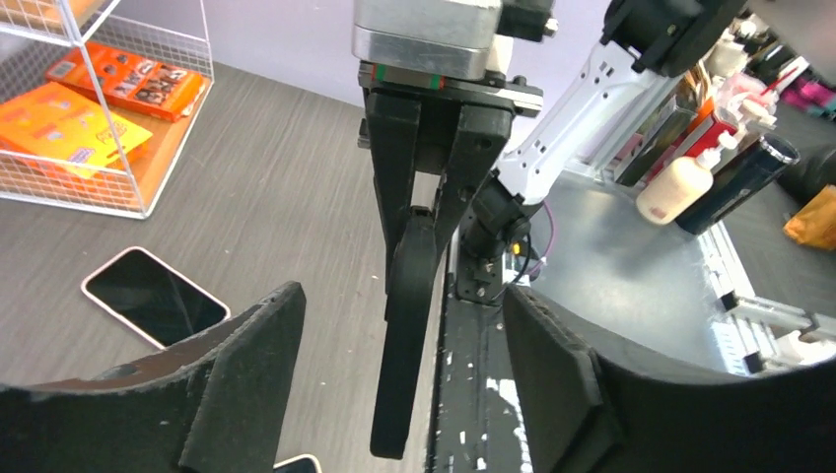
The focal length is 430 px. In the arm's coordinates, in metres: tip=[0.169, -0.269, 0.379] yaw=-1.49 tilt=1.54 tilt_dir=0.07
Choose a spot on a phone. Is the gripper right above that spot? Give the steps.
Phone: pixel (146, 295)
Going straight down, the gripper lands at: (408, 289)
Offset right in the image ≈ -0.221 m
Offset up in the image ≈ 0.168 m
Image right, in the arm's axes = (cos(yaw), sin(yaw)) = (cos(-1.49), sin(-1.49)) = (0.081, -0.997)
Image up, in the arm's axes = (-sin(yaw), cos(yaw)) = (0.997, 0.081)
Move = offset right × image right + offset up × image up = -0.221 × (0.081, -0.997) + 0.168 × (0.997, 0.081) = (0.150, 0.234) m
New position = tip + move = (0.169, -0.269) + (0.150, 0.234) = (0.319, -0.035) m
Distance to move = √(0.150² + 0.234²) = 0.278 m
Lined up (within 0.02 m)? 0.278 ≥ 0.02, so no
